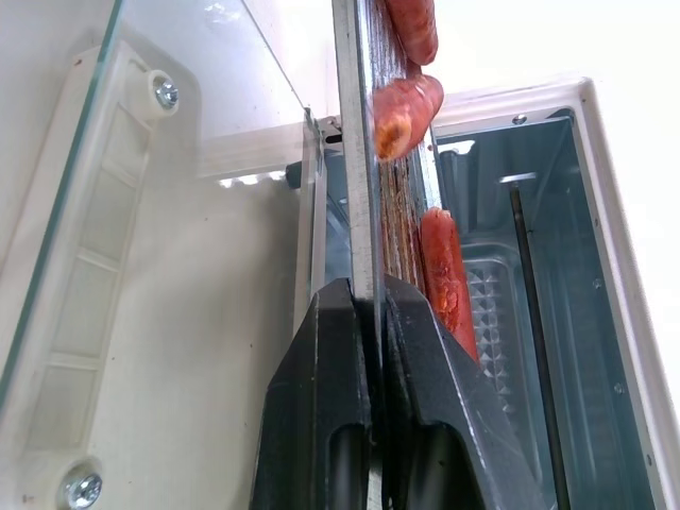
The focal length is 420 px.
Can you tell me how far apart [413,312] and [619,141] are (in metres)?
0.211

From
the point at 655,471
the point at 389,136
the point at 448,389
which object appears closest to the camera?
the point at 448,389

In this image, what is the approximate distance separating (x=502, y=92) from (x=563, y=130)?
44 millimetres

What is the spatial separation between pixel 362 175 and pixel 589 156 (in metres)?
0.201

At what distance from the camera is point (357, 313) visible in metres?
0.071

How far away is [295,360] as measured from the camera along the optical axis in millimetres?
66

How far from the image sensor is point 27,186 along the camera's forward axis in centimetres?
13.4

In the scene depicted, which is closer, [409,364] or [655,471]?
[409,364]

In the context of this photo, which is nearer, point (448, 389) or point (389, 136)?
point (448, 389)

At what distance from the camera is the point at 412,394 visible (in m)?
0.059

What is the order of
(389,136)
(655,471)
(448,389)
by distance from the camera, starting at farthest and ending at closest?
1. (655,471)
2. (389,136)
3. (448,389)

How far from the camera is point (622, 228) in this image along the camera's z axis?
0.664 feet

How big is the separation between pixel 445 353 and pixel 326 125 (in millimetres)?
235

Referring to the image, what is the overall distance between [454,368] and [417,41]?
0.146 m

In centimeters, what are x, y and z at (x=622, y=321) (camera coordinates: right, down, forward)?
(13.8, 3.2, 19.9)

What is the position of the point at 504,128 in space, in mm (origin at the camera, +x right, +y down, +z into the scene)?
(103, -77, 254)

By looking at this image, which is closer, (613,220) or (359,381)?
(359,381)

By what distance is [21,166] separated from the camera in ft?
0.443

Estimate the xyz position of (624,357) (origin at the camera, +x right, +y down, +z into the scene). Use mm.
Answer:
(140, 50, 200)

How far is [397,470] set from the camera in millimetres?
64

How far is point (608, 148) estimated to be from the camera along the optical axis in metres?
0.212

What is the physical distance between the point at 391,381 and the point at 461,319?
107 millimetres

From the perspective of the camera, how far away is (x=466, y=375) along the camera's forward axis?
6.4cm
